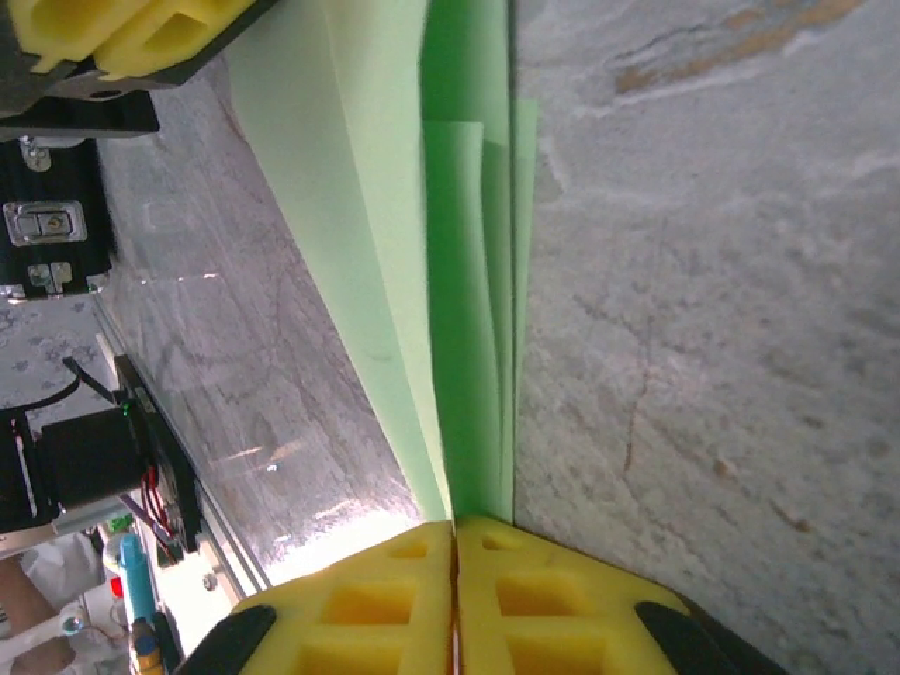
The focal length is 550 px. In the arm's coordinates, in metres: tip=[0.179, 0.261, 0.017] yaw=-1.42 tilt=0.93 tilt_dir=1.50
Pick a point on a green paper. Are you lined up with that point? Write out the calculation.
Green paper: at (324, 69)
Where the gripper would land if lowered straight down: (482, 534)
Offset right in the picture: about -0.042 m
Offset up in the picture: about 0.081 m
Picture right, in the arm's axes = (cos(yaw), sin(yaw)) = (cos(-1.42), sin(-1.42)) = (0.150, -0.989)
Picture up, in the arm's axes = (-sin(yaw), cos(yaw)) = (0.989, 0.150)
Move = offset right * picture right + offset up * picture up = -0.042 * (0.150, -0.989) + 0.081 * (0.989, 0.150) = (0.074, 0.054) m
Goal = tip + move = (0.179, 0.261) + (0.074, 0.054) = (0.253, 0.315) m
Distance to move = sqrt(0.074^2 + 0.054^2) = 0.092 m
Lined up (within 0.02 m)? 0.092 >= 0.02, so no
